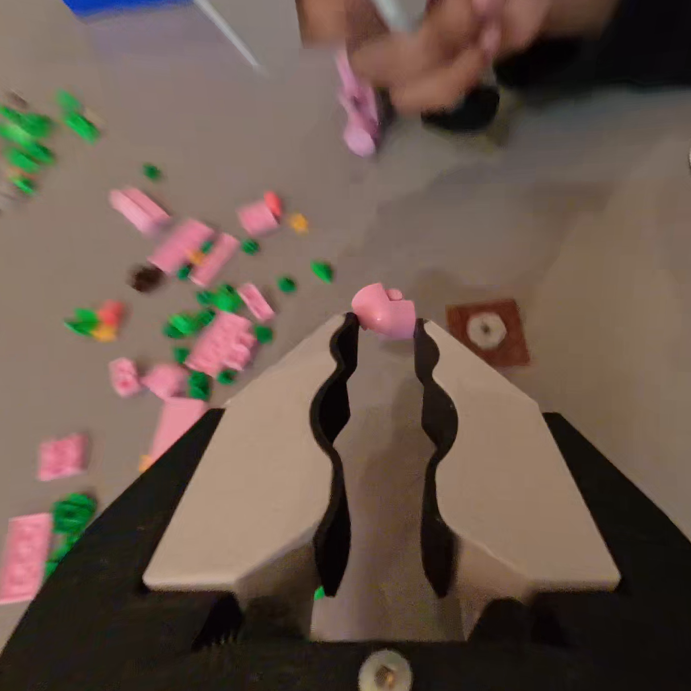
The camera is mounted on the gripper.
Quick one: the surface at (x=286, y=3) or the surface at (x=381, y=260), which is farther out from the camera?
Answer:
the surface at (x=381, y=260)
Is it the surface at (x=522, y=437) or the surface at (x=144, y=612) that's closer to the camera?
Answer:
the surface at (x=144, y=612)
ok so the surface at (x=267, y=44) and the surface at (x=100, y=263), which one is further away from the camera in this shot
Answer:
the surface at (x=100, y=263)
